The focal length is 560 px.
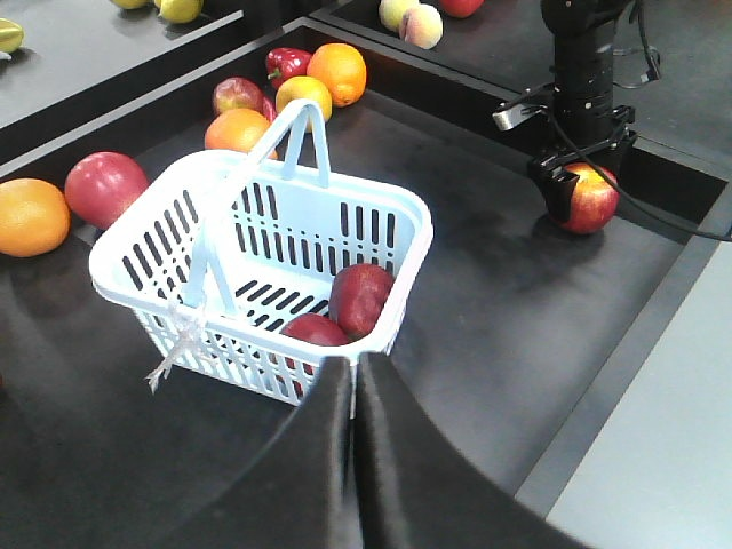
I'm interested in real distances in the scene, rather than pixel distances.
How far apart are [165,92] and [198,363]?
0.47 m

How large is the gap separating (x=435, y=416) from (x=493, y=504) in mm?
488

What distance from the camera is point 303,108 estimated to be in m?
0.47

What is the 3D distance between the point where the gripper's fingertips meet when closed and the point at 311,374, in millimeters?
360

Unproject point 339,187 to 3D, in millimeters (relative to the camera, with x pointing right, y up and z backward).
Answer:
(-13, 60, -546)

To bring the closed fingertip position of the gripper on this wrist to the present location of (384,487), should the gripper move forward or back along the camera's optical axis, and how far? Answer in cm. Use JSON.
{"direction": "back", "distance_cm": 4.9}

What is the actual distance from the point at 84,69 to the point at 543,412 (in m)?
0.95

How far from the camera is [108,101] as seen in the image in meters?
0.87

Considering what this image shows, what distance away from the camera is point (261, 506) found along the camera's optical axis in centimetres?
6.5

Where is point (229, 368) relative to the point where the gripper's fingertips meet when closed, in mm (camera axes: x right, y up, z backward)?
(-114, -81, -400)

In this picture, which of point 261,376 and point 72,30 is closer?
point 261,376

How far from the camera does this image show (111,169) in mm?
676

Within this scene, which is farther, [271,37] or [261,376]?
[271,37]

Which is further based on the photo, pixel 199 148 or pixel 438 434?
pixel 199 148

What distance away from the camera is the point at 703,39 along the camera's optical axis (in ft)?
3.25

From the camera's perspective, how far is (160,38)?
1092 mm

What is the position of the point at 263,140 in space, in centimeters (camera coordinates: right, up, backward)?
(-6.7, 8.2, -42.3)

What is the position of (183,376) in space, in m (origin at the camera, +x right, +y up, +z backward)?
(-0.171, -0.130, -0.573)

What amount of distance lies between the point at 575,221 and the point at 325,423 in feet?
2.07

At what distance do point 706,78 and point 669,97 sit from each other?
0.09 m

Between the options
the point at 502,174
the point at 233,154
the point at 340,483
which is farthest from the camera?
the point at 502,174

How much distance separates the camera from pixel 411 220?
520 mm

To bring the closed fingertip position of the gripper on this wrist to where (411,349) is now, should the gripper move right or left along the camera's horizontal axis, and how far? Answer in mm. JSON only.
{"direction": "right", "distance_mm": 61}

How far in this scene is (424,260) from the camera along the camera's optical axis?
0.67m

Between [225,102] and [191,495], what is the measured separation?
0.54m

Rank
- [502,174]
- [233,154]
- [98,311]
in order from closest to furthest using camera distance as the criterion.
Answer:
[233,154] → [98,311] → [502,174]

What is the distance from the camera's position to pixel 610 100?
57.9cm
